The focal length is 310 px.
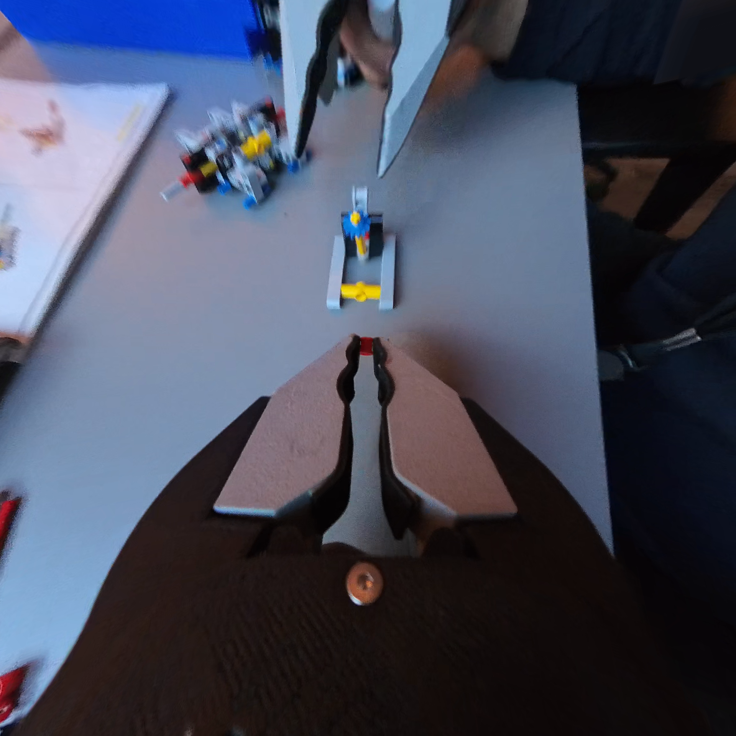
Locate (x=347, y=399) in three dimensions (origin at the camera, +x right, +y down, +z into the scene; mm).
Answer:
(-7, 11, 109)

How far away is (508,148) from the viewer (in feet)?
0.78

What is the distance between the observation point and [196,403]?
0.566 feet

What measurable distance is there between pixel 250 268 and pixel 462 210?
0.15 meters

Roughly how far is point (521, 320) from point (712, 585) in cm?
20.6

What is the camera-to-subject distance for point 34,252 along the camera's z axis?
0.21m

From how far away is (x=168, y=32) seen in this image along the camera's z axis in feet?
0.96

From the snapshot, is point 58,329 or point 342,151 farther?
point 342,151

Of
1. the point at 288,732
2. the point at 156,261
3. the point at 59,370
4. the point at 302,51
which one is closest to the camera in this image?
the point at 288,732

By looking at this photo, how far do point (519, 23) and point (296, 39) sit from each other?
19.7cm

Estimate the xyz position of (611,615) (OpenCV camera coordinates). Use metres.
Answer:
(0.039, 0.040, 0.050)

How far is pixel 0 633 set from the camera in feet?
0.44

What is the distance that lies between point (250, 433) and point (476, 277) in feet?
0.55

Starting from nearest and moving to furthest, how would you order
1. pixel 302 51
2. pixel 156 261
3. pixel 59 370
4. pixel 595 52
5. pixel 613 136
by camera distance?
pixel 302 51
pixel 59 370
pixel 156 261
pixel 595 52
pixel 613 136

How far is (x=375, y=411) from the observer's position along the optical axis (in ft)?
0.55

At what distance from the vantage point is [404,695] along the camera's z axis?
39 mm

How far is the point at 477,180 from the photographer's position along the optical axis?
0.23 m

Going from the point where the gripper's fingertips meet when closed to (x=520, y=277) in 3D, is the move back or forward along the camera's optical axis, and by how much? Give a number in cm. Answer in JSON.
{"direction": "forward", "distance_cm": 4.2}

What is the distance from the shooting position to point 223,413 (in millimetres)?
170

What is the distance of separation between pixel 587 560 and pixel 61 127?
1.452 ft

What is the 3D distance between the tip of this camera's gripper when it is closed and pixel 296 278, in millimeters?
81

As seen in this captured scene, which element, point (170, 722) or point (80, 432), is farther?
point (80, 432)

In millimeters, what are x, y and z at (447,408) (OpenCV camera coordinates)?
(24, 12, 91)

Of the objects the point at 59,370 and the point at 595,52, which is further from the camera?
the point at 595,52

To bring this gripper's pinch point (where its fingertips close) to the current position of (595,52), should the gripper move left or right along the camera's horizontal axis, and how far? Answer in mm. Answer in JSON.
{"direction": "right", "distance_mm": 176}

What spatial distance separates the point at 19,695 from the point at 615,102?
553mm

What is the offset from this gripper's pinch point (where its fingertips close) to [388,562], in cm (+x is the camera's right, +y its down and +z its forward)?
(0.4, 4.8, -10.0)
